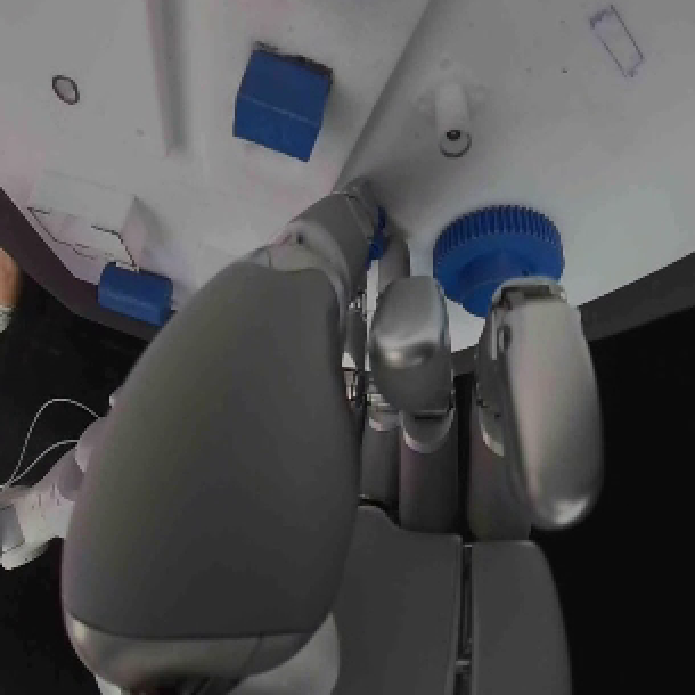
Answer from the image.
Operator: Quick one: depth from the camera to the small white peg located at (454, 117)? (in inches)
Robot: Roughly 2.8in.
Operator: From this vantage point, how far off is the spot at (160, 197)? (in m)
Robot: 0.132m.
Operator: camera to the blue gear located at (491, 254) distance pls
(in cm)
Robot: Somewhere near 11.9cm.
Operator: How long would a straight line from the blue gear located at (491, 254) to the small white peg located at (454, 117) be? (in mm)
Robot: approx 60mm
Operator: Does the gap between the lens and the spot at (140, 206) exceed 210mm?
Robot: No
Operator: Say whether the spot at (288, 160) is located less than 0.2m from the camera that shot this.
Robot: Yes
